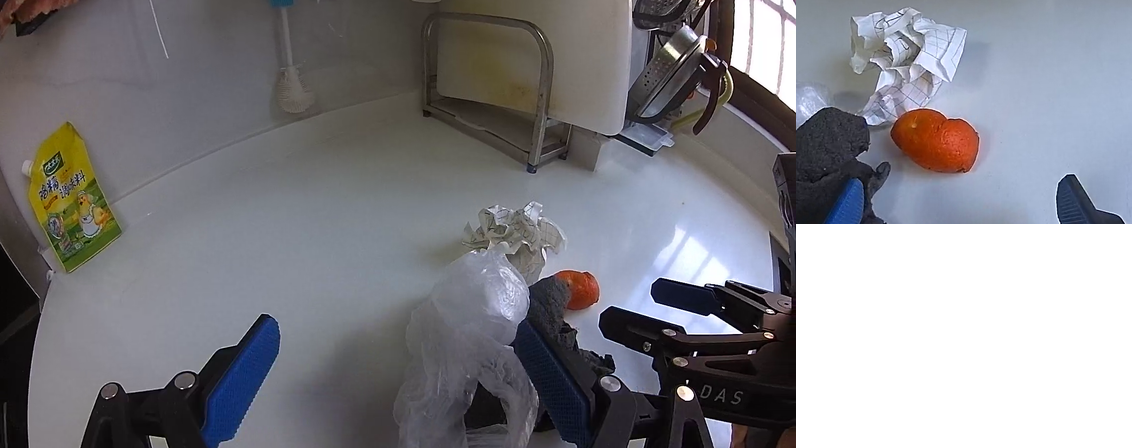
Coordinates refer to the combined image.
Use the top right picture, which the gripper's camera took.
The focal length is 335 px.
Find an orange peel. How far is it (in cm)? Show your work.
Location: (935, 140)
Edges: (892, 127), (977, 155)
Size in pixels = √((977 − 892)² + (155 − 127)²) = 89 px
Physical size ≈ 4.3 cm
Distance from the camera = focal length × physical size ÷ size in pixels = 335 × 4.3 ÷ 89 = 16.2 cm
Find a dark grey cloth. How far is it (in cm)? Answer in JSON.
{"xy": [806, 183], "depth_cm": 12.7}
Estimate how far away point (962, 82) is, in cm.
19.6
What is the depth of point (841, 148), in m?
0.14
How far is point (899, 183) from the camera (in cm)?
16.1
